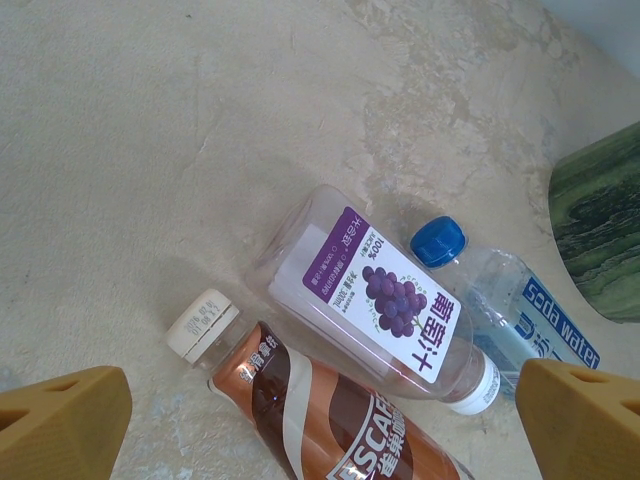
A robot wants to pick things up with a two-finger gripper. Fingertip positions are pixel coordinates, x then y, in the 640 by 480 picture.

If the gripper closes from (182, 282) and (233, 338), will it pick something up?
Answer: Yes

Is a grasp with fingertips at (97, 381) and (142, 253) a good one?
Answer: No

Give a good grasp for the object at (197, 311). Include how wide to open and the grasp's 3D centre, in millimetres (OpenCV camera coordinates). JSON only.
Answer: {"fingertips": [[161, 296], [224, 352]], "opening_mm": 41, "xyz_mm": [-58, 42, 186]}

